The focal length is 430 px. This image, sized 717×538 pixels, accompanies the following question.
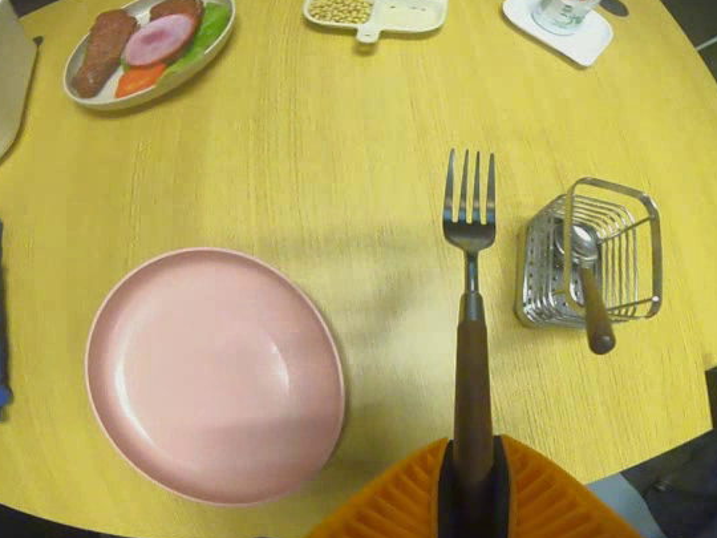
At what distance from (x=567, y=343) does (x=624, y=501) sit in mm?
1073

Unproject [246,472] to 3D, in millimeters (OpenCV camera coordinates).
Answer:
(-90, 160, 274)

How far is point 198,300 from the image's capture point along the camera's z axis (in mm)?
309

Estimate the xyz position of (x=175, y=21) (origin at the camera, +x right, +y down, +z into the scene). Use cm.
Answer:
(-23.2, -30.7, 38.4)

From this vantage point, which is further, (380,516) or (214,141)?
(214,141)

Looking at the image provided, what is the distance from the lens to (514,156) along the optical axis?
36.8 centimetres

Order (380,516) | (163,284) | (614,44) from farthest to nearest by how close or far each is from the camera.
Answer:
1. (614,44)
2. (163,284)
3. (380,516)

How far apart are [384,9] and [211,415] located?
483 millimetres

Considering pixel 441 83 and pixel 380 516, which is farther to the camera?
pixel 441 83

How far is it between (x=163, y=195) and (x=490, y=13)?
43.5 cm

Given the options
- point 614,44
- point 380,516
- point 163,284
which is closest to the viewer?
point 380,516

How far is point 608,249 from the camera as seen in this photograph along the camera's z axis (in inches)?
12.44

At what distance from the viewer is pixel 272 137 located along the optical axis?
363mm

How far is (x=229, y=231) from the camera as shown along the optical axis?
0.336m

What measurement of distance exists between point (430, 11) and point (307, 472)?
528mm

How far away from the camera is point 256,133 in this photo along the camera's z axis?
1.196 feet

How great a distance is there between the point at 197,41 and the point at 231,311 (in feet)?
1.074

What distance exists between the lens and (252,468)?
27.5 centimetres

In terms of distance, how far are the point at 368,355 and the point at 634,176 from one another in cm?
33.2

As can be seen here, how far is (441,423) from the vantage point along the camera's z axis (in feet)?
0.977

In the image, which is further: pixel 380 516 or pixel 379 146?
pixel 379 146

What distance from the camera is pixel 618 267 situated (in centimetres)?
31.3

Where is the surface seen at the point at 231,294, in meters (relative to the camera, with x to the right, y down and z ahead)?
(-0.094, 0.020, 0.310)
